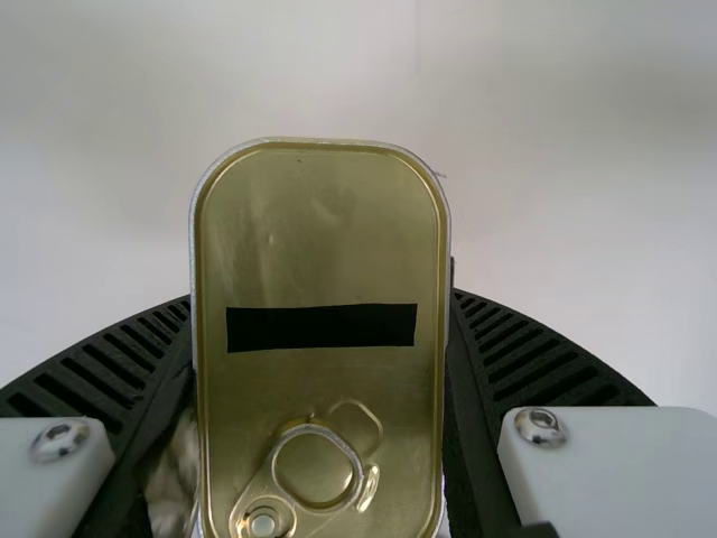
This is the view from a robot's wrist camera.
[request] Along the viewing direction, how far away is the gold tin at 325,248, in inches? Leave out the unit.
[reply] 3.9
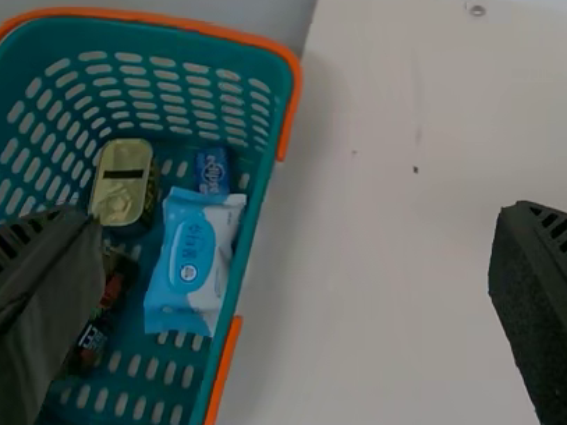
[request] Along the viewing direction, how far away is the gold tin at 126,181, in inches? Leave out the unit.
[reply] 23.2
